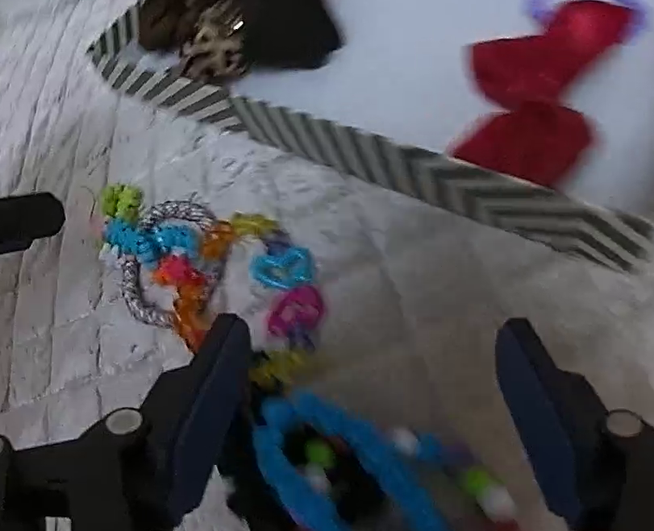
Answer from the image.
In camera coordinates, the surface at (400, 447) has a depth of 14.4 cm.
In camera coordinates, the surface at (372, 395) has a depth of 16.4 cm.
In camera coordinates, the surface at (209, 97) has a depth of 21.6 cm.
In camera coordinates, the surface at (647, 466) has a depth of 6.2 cm.
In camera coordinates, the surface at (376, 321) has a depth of 17.7 cm.
